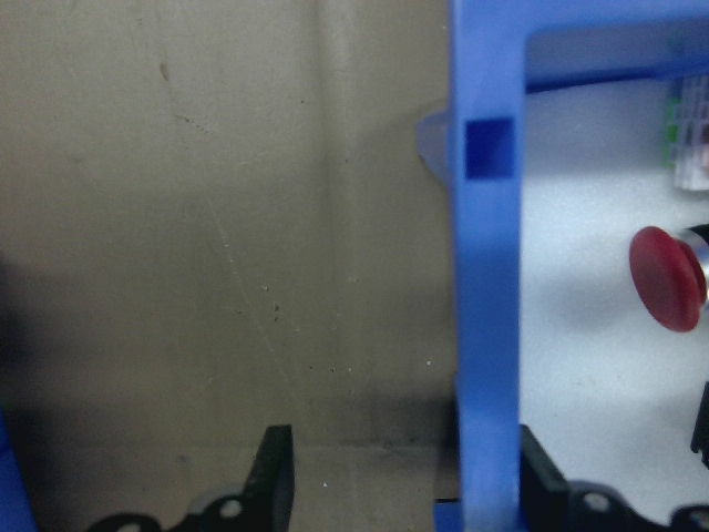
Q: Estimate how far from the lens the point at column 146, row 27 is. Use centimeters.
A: 21.3 centimeters.
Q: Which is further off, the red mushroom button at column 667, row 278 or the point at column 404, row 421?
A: The point at column 404, row 421.
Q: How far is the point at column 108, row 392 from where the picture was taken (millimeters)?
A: 259 millimeters.
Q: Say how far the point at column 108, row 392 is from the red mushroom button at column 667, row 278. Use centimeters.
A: 25.8 centimeters.
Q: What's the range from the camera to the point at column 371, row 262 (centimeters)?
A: 23.2 centimeters.
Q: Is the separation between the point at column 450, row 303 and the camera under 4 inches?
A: No.
